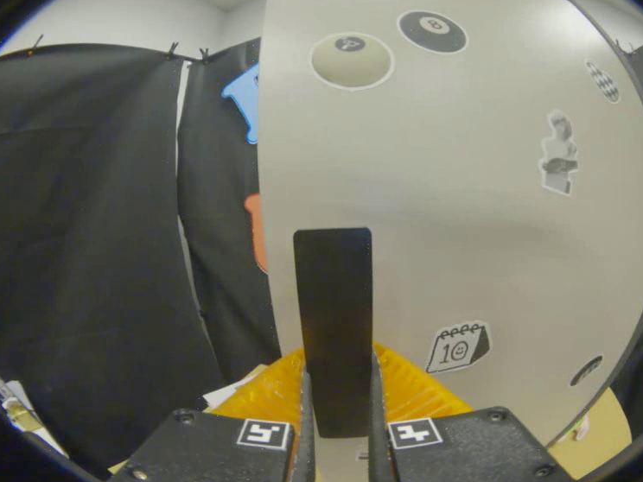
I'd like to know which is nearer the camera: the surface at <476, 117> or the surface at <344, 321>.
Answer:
The surface at <344, 321> is closer to the camera.
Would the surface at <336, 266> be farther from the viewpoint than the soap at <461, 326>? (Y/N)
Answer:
I can't find the soap in this picture.
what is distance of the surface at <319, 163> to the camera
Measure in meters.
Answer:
About 0.165m.
